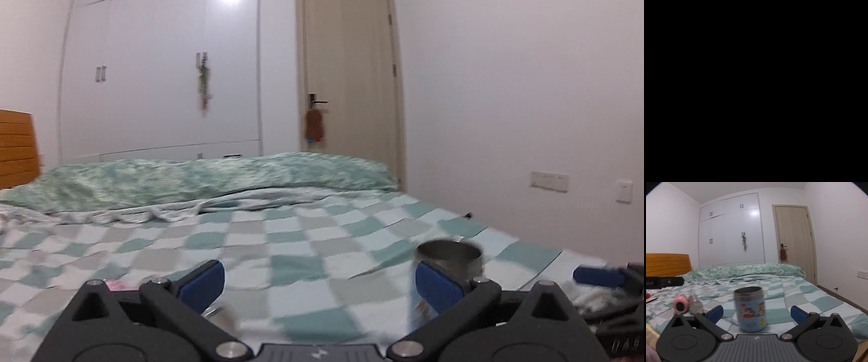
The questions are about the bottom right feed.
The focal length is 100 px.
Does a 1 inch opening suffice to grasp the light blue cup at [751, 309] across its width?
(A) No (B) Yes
(A)
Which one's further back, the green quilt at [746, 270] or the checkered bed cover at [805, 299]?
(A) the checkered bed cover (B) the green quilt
(B)
